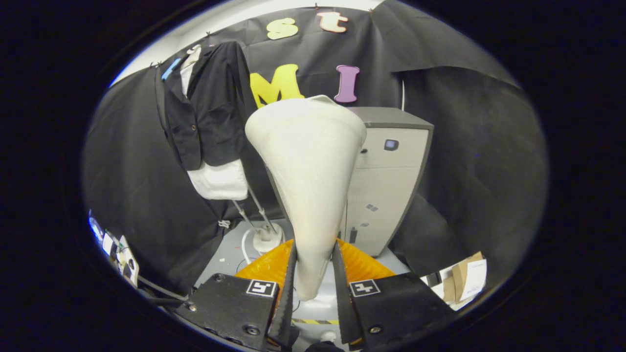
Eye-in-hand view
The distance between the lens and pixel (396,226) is 66.1 centimeters.
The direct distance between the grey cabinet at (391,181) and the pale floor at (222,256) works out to 131.4 centimeters.
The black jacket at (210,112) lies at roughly 41.4 centimeters from the camera.
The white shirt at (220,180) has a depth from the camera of 55.5 centimeters.
